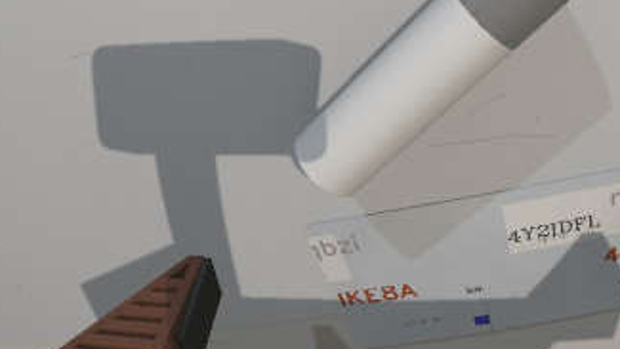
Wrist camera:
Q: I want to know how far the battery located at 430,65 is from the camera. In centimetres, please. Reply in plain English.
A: It's roughly 11.3 centimeters from the lens.
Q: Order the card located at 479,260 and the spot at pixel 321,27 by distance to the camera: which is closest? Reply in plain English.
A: The closer one is the spot at pixel 321,27.
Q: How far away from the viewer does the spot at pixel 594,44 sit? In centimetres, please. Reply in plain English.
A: The depth is 12.3 centimeters.
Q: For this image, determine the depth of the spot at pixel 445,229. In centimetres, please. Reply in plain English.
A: Its depth is about 15.8 centimeters.
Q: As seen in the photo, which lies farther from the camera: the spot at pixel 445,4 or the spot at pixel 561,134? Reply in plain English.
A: That's the spot at pixel 561,134.
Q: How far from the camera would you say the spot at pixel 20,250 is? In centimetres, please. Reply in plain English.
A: Depth: 19.2 centimeters.
